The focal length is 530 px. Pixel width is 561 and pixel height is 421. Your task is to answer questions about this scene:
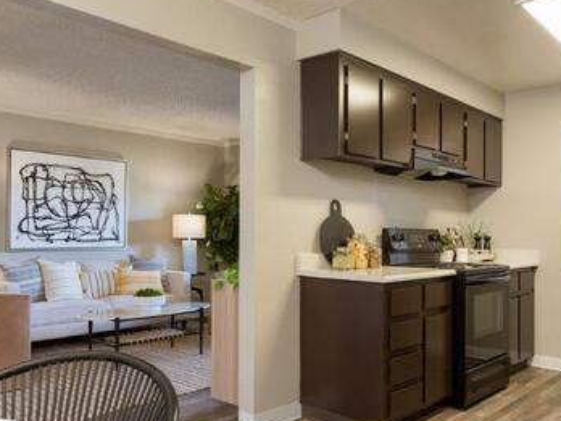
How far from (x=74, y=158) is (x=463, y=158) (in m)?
4.37

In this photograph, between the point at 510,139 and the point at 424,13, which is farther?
the point at 510,139

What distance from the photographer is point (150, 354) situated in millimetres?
5096

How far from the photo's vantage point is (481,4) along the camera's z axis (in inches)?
120

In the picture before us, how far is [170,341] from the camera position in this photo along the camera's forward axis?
571 centimetres

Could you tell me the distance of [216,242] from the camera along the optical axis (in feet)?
11.9

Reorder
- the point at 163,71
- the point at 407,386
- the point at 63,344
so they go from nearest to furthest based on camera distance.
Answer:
the point at 407,386 → the point at 163,71 → the point at 63,344

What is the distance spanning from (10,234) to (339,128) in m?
4.18

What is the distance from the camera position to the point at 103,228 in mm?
6513

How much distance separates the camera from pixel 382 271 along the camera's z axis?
132 inches

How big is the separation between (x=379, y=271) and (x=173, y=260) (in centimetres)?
451

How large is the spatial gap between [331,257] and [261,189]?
2.42 ft

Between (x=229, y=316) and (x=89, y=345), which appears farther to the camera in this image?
(x=89, y=345)

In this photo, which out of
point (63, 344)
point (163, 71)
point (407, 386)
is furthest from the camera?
point (63, 344)

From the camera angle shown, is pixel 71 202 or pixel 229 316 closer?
pixel 229 316

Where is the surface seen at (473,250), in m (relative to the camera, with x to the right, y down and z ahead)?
(1.69, 0.36, 4.52)

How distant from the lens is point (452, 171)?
4146mm

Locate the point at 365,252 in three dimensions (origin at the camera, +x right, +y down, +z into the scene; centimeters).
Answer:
(58, 29, 353)

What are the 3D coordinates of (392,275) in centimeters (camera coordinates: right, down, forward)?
(67, 39, 309)

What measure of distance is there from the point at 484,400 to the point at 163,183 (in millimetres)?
5040

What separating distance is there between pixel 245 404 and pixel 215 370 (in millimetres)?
633

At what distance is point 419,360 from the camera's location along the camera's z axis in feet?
10.3

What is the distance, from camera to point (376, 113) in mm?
3476
